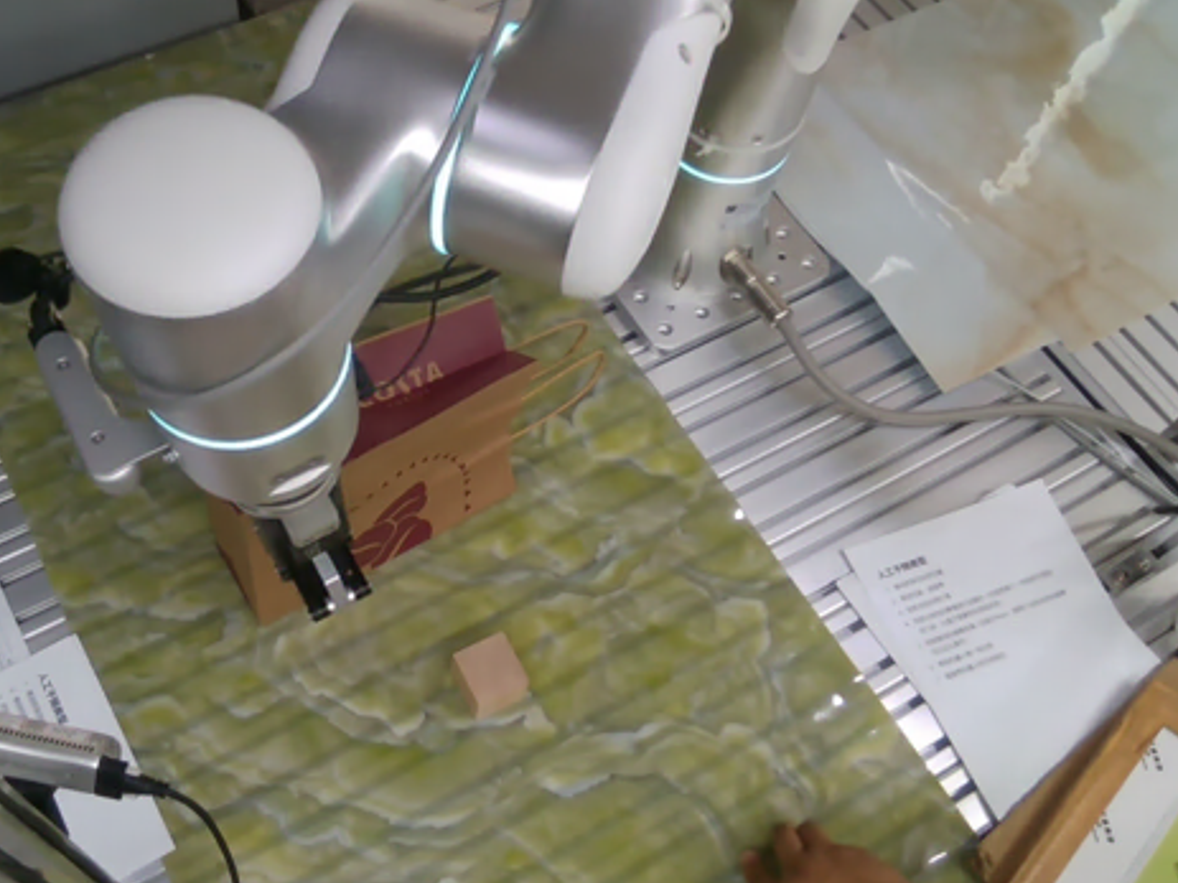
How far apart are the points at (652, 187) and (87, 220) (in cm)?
21.6
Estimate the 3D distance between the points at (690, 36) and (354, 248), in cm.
16.1
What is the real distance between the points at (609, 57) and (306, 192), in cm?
14.5
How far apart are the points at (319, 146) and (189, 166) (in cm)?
5.1
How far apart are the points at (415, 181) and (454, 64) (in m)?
0.05
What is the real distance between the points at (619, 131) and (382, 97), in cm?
9.3
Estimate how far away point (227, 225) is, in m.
0.38
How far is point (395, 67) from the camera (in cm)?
46.0
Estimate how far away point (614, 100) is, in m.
0.46
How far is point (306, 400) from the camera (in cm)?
50.2
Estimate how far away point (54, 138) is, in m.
0.39
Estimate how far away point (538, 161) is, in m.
0.46
